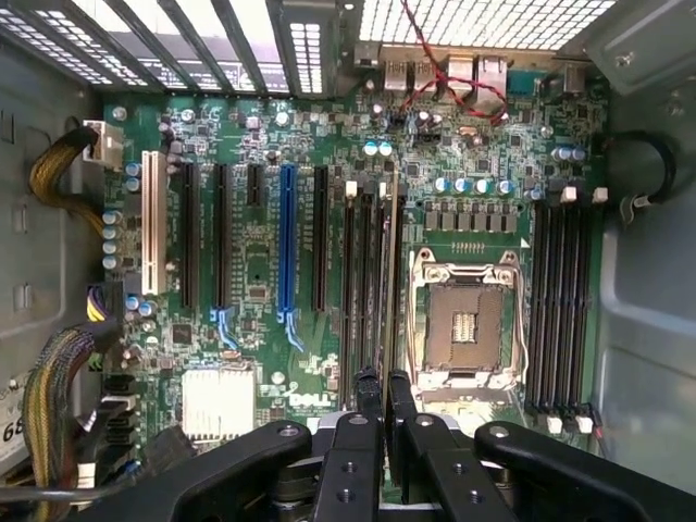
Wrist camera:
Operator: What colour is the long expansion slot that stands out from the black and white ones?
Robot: Blue
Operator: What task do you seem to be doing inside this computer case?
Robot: Handling a RAM stick
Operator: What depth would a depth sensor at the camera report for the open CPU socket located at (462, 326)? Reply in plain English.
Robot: That's 0.279 metres.
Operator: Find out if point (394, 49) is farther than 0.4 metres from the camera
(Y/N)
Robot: N
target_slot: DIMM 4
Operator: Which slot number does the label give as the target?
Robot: The label gives DIMM slot 4 as the target.
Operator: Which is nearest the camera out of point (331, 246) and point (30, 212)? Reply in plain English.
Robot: Should be point (30, 212).
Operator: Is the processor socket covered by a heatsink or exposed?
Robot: Exposed
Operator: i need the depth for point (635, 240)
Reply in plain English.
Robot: About 0.256 metres from the camera.
